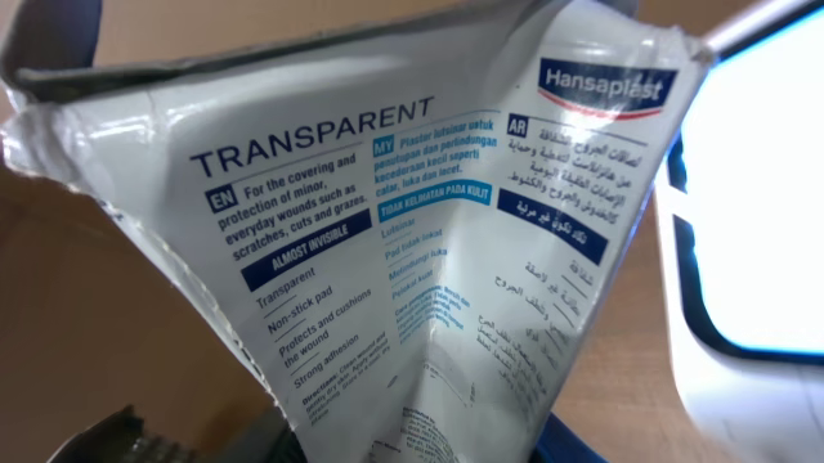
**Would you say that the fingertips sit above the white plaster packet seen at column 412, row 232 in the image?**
No.

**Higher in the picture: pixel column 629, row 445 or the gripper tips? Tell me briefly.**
In the picture, the gripper tips appear higher than pixel column 629, row 445.

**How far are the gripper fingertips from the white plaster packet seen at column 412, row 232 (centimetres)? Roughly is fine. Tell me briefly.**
Roughly 4 cm.

